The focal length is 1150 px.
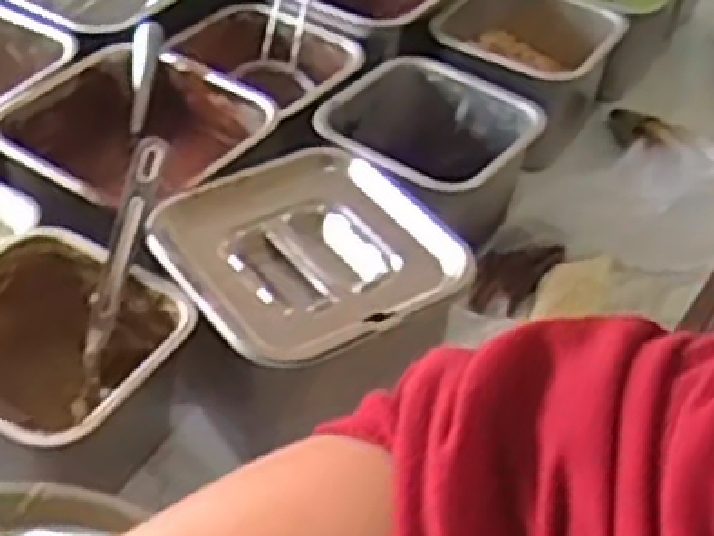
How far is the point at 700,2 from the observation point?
98.4cm

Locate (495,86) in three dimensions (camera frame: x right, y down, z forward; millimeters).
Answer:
(88, -116, 729)

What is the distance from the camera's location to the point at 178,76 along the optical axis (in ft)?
2.320

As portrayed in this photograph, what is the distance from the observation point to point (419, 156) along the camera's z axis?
75.7 centimetres

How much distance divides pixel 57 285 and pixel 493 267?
0.269 metres

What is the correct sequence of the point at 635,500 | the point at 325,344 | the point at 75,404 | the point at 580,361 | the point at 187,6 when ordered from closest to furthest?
the point at 635,500 < the point at 580,361 < the point at 325,344 < the point at 75,404 < the point at 187,6

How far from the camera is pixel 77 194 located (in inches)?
24.05

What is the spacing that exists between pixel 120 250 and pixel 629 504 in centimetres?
35.4

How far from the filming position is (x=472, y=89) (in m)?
0.733

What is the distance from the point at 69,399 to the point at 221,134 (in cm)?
19.3

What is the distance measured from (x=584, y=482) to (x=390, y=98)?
0.484 m

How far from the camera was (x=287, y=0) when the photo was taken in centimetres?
77.5

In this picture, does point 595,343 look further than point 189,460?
No

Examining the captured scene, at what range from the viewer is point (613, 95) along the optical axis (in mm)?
873

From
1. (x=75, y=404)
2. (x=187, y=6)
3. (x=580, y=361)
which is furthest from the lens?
(x=187, y=6)

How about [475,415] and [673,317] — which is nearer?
[475,415]

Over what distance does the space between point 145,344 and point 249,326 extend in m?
0.085

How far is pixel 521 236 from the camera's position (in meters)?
0.736

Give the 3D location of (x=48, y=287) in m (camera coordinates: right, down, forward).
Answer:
(-0.163, 0.010, 0.604)

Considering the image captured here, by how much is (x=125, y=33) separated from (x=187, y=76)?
0.178 feet

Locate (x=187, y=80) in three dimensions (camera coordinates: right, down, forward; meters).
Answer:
(-0.105, -0.116, 0.705)

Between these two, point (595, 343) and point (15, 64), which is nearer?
point (595, 343)

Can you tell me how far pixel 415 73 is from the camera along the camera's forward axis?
746 millimetres
